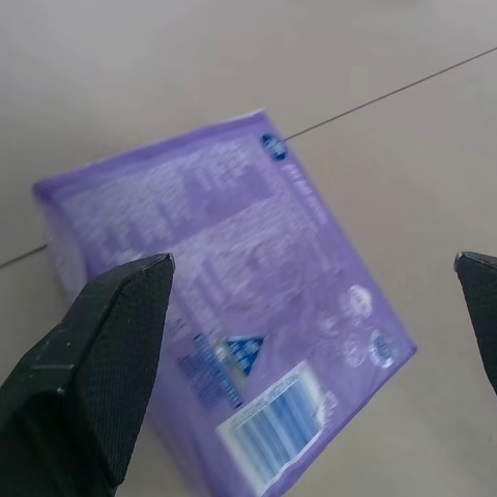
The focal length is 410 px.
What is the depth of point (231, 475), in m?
0.11
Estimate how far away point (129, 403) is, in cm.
7.3
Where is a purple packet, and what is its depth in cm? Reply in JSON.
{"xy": [283, 339], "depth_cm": 13.3}
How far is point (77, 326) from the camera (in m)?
0.07
